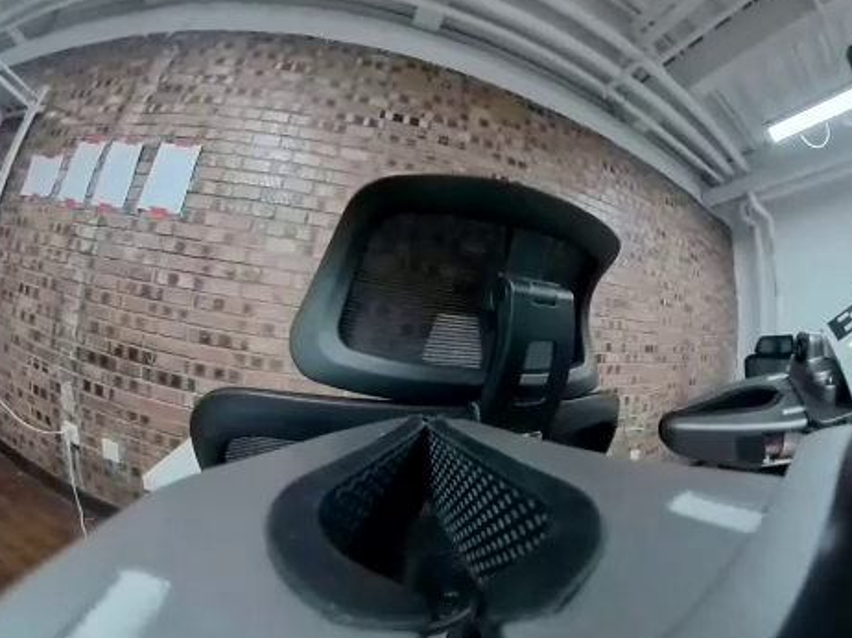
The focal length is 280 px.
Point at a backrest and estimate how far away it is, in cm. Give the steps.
Position in the image: (395, 319)
Edge pixels: (436, 402), (474, 178)
Size in pixels = sqrt((474 - 436)^2 + (402 - 178)^2) = 227 px
Real size: about 17.0 cm
Distance from the camera = focal length * real size / size in pixels = 280 * 17.0 / 227 = 21.0 cm
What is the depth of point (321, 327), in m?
0.219
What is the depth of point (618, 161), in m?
1.486
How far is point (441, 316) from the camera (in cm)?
22.6
